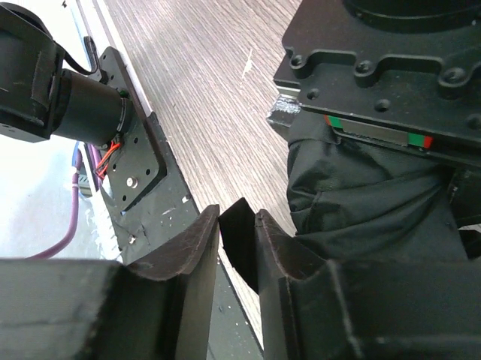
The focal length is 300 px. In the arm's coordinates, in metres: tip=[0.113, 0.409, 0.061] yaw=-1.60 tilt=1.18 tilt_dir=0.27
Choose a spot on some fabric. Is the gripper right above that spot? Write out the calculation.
Fabric: at (366, 202)
Going straight down, the gripper lands at: (236, 215)
Gap right in the picture ≈ 0.066 m
Gap up in the picture ≈ 0.000 m
Picture right, in the arm's axes = (cos(yaw), sin(yaw)) = (cos(-1.60), sin(-1.60)) = (-0.029, -1.000)
Picture up, in the arm's axes = (-sin(yaw), cos(yaw)) = (1.000, -0.029)
Move = gap right × picture right + gap up × picture up = 0.066 × (-0.029, -1.000) + 0.000 × (1.000, -0.029) = (-0.002, -0.066) m
Goal = tip + move = (0.113, 0.409) + (-0.002, -0.066) = (0.111, 0.343) m
Length of the move = √((-0.002)² + (-0.066)²) = 0.066 m
Lined up (within 0.02 m)? 0.066 ≥ 0.02, so no
